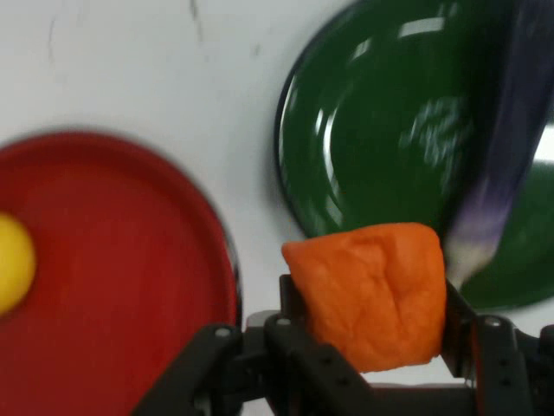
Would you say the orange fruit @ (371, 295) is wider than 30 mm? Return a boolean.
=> true
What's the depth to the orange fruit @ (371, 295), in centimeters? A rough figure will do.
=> I'd say 15 cm.
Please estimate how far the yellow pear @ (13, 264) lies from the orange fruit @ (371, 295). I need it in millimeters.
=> Best guess: 274 mm.
